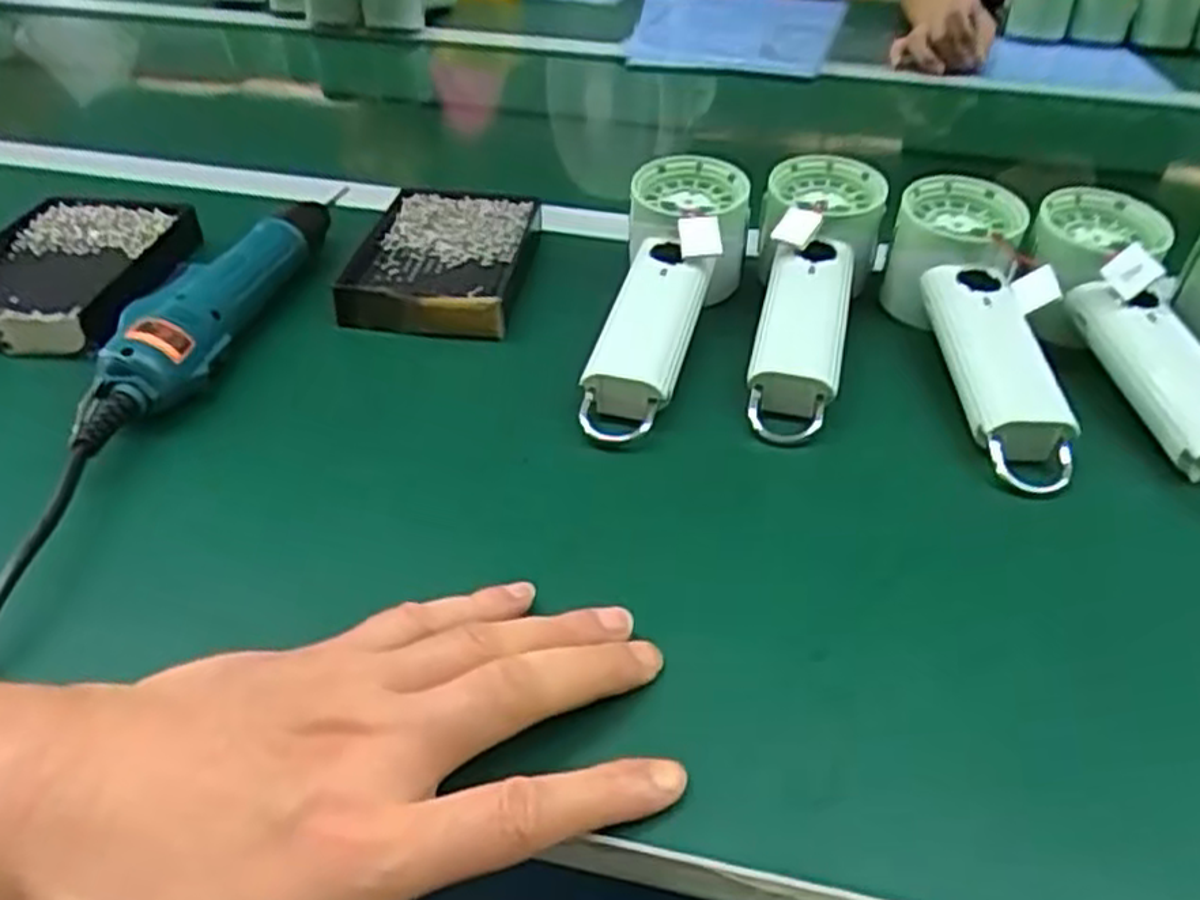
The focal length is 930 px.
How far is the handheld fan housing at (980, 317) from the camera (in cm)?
44.4
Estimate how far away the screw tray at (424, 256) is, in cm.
53.1
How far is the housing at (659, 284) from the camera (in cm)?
46.6
